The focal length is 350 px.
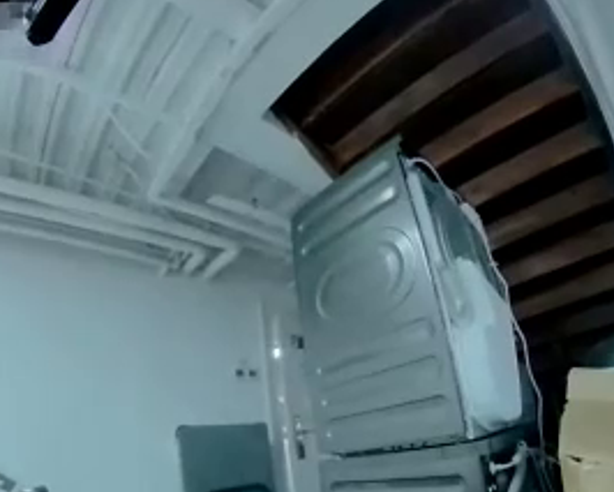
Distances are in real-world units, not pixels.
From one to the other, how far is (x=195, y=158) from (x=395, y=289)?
136.2 centimetres

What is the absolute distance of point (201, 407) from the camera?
2.041 m

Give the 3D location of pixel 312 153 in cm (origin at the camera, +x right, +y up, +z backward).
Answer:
(2.4, 46.8, -182.1)

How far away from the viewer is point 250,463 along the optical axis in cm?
188.9

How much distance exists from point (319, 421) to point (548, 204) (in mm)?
1553

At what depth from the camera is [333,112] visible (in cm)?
173.1

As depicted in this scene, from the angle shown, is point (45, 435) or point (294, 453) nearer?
point (45, 435)

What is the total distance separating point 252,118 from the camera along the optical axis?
5.506ft

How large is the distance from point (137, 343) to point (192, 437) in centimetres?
68.2

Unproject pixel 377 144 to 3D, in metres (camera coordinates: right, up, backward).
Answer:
(0.330, 0.503, -1.720)

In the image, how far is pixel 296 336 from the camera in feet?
9.118

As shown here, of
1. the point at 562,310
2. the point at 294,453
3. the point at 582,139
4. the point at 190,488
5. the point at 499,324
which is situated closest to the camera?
the point at 499,324

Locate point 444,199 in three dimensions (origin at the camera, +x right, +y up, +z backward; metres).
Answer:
(0.413, 0.155, -1.044)

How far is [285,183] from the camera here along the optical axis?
2.356 meters

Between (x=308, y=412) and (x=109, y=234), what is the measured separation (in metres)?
1.830

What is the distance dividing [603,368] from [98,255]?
2.727m

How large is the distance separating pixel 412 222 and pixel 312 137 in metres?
1.096

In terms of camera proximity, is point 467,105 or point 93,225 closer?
point 467,105

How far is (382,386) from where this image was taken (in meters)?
0.792

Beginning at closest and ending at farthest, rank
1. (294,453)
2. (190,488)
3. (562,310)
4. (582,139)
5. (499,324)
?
(499,324) → (582,139) → (190,488) → (562,310) → (294,453)

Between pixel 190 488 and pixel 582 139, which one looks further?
pixel 190 488

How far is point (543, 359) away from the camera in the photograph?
1.838 m

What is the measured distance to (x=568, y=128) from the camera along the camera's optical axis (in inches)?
55.06
